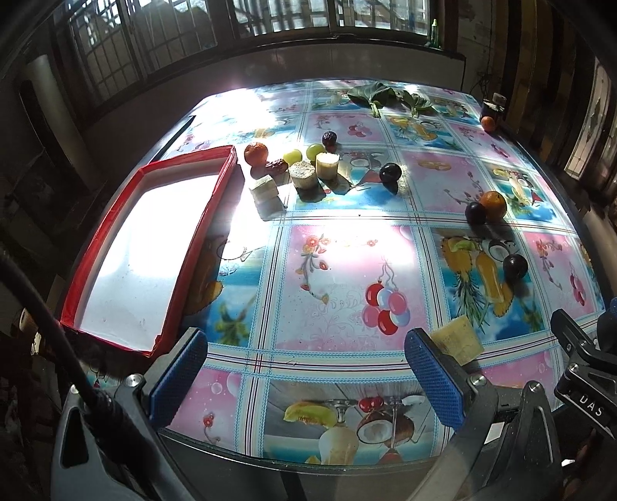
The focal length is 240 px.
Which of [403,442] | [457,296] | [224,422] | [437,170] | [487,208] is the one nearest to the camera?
[403,442]

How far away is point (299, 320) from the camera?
0.189 m

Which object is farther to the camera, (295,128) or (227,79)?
(227,79)

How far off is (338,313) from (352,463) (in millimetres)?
120

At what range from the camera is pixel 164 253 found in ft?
0.798

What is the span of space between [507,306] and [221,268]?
0.937 feet

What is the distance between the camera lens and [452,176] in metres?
0.269

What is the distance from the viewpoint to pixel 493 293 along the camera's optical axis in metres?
0.175

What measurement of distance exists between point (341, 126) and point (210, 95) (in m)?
1.228

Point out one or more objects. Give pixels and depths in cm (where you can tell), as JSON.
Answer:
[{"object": "fruit-patterned cloth", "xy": [339, 278], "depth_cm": 20.5}, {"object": "dark jar", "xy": [494, 105]}, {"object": "dark plum", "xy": [390, 172], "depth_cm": 25.2}, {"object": "red date", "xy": [276, 166], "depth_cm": 28.4}, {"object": "red-rimmed white tray", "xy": [193, 215], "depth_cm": 27.4}]

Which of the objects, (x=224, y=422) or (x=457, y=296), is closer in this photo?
(x=224, y=422)

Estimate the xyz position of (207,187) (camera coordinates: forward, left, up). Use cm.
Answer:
(30.3, 13.8, 10.3)

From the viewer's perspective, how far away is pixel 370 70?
96.4 centimetres

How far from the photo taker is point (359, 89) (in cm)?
45.8

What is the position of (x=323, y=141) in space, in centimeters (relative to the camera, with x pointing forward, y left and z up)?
(31.5, -2.6, 17.3)

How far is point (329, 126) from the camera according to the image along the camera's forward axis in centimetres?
36.5

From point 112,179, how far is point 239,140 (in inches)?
77.13

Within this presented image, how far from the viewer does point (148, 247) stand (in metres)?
0.253
